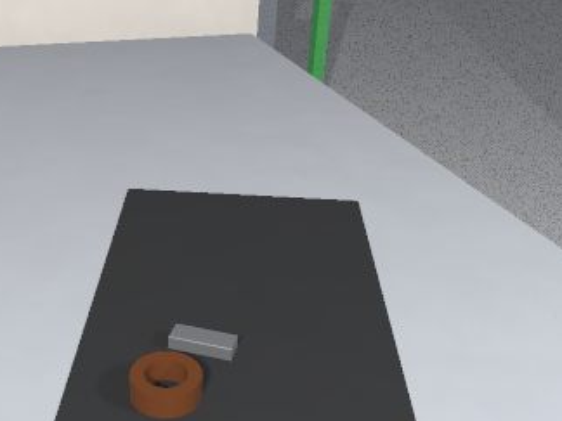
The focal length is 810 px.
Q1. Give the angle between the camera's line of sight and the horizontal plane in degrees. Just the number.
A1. 27

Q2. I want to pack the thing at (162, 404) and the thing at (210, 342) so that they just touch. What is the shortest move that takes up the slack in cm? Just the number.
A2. 2.6

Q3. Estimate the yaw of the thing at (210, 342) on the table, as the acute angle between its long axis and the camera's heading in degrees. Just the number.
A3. 80

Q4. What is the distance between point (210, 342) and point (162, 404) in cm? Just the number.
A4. 8.2

